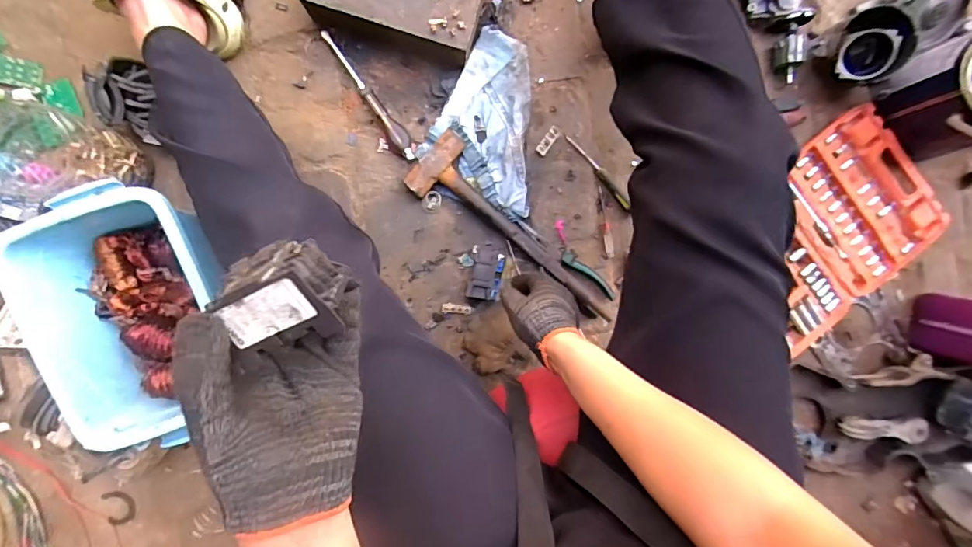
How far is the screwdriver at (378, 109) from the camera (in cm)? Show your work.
Edge pixels: (327, 31), (411, 160)
Actual span across the view ≈ 21.2 cm
Span in pixels = √((411 − 327)² + (160 − 31)²) = 154 px
Focal length ≈ 470 px
Depth = focal length × actual span ÷ span in pixels = 470 × 21.2 ÷ 154 = 64.7 cm
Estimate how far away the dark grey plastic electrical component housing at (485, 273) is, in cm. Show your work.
Edge pixels: (491, 245), (478, 301)
Actual span across the view ≈ 8.4 cm
Span in pixels = √((491 − 478)² + (301 − 245)²) = 57 px
Depth = focal length × actual span ÷ span in pixels = 470 × 8.4 ÷ 57 = 69.3 cm
